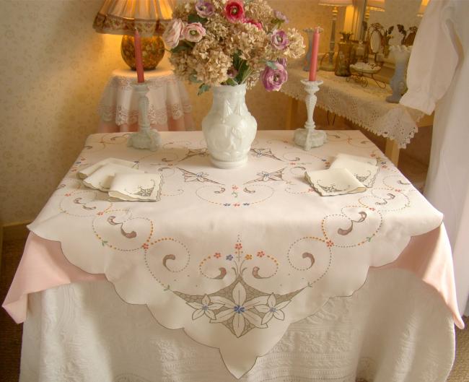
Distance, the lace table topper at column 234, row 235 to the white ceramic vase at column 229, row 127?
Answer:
Around 308 mm.
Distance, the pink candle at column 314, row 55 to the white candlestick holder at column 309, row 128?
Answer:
Around 216 mm.
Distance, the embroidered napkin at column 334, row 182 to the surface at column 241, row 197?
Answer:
Around 234 mm.
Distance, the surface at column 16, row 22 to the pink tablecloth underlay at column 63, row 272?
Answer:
Around 1171 mm.
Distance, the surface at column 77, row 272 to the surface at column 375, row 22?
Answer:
Around 1430 mm.
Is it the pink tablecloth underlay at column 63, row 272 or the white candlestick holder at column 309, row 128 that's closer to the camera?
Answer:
The closer one is the pink tablecloth underlay.
